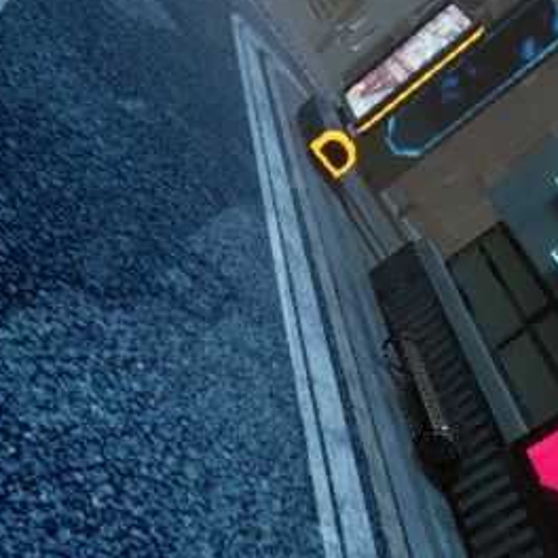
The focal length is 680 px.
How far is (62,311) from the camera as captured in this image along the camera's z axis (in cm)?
365

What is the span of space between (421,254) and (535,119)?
18.7 m

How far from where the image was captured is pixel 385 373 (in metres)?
7.48

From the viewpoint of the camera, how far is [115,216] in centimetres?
483

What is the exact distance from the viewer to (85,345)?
359 centimetres

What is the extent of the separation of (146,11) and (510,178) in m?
4.84

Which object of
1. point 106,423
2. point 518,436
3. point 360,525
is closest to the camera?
point 106,423

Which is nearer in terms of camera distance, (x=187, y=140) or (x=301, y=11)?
(x=187, y=140)

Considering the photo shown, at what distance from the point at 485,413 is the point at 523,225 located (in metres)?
2.80

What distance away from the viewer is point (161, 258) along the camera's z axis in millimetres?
4960

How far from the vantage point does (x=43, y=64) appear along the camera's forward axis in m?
5.56

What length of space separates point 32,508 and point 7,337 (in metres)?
0.86

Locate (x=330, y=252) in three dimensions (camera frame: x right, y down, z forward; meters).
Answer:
(0.71, -0.28, 8.96)

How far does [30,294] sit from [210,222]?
278cm

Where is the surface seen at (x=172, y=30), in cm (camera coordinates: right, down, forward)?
(-118, -292, 965)

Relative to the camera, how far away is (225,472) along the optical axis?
3.75 m

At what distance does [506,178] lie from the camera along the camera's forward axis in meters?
9.29

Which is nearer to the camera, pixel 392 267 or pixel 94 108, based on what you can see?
pixel 94 108

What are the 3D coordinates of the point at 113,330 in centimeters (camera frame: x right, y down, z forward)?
(-85, 32, 388)

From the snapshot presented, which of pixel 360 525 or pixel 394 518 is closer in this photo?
pixel 360 525

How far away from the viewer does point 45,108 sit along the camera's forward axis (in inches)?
200

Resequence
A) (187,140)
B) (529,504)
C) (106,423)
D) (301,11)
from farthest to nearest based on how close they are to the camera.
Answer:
1. (301,11)
2. (187,140)
3. (529,504)
4. (106,423)

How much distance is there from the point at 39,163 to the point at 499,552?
4.62m
